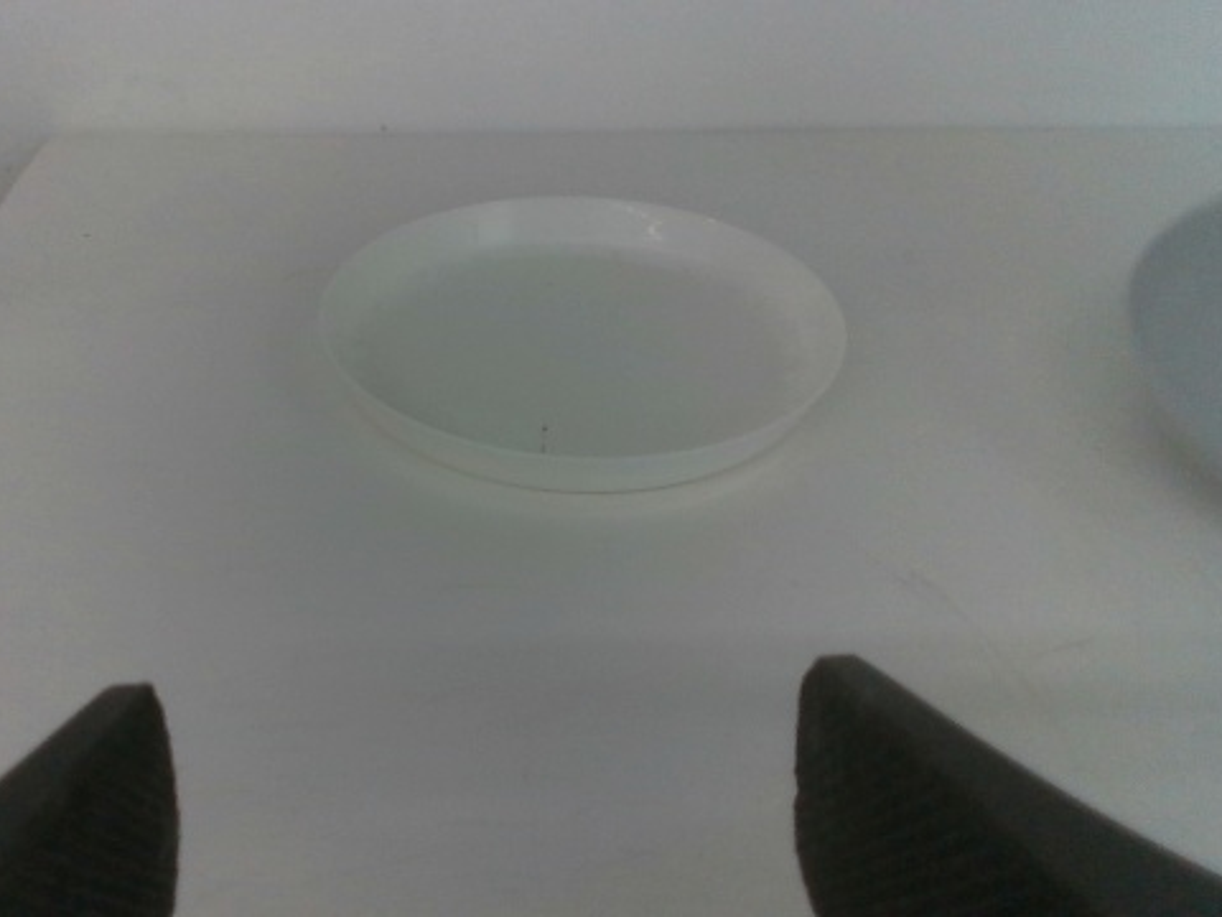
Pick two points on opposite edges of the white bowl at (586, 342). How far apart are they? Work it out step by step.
Physical span ≈ 17.9 cm
Opposite edges: (324, 345), (843, 345)
Span in the image = 843 − 324 = 519 px
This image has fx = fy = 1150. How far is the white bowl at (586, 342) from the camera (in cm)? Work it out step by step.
Distance from the camera = focal length × physical span ÷ span in the image = 1150 × 17.9 ÷ 519 = 39.7 cm
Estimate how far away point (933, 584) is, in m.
0.318
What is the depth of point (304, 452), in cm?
37.3
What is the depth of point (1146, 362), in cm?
38.3
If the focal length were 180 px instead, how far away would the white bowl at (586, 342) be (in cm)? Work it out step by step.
Distance from the camera = focal length × physical span ÷ span in the image = 180 × 17.9 ÷ 519 = 6.2 cm
